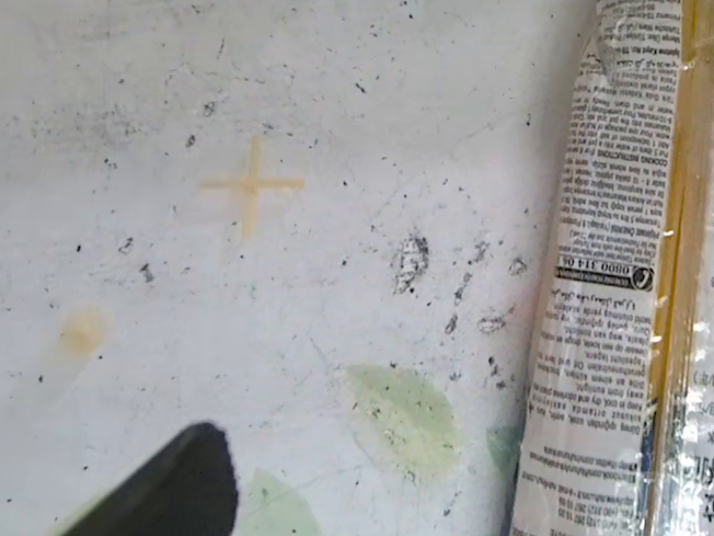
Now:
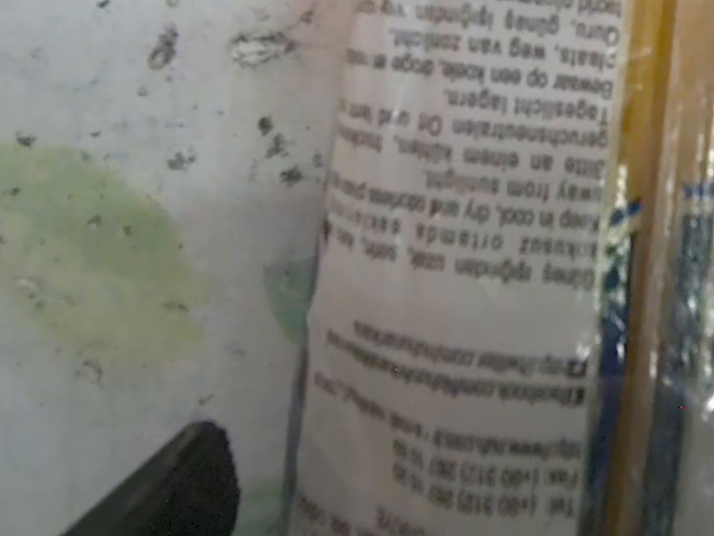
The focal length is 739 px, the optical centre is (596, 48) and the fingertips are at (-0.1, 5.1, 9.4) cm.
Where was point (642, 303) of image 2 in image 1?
[658, 442]
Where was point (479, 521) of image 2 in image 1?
[594, 530]
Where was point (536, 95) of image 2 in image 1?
[618, 354]
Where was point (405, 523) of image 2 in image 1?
[563, 534]
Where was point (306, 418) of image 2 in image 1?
[517, 493]
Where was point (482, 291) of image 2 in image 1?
[597, 433]
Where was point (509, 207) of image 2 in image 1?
[608, 399]
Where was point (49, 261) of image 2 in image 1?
[398, 422]
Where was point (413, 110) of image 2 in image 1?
[572, 358]
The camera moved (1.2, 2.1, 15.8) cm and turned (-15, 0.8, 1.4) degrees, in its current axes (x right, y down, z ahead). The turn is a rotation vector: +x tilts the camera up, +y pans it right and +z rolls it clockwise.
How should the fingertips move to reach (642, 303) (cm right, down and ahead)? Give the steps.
Match in image 1: (658, 442)
Lens distortion: small, but non-square pixels can throw off triangulation
Depth by eye ≈ 8.6 cm
Right of the camera ≈ 0.5 cm
Down from the camera ≈ 2.8 cm
Offset = (right, down, depth) - fingertips = (0.5, 2.8, 8.6) - (-0.1, 5.1, 9.4) = (0.6, -2.3, -0.8) cm
Between the fingers? no
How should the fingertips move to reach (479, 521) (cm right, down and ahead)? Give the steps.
Match in image 1: (594, 530)
Lens distortion: small, but non-square pixels can throw off triangulation
Depth by eye ≈ 8.3 cm
Right of the camera ≈ -1.3 cm
Down from the camera ≈ 5.0 cm
Offset = (right, down, depth) - fingertips = (-1.3, 5.0, 8.3) - (-0.1, 5.1, 9.4) = (-1.2, -0.1, -1.1) cm
Between the fingers? yes
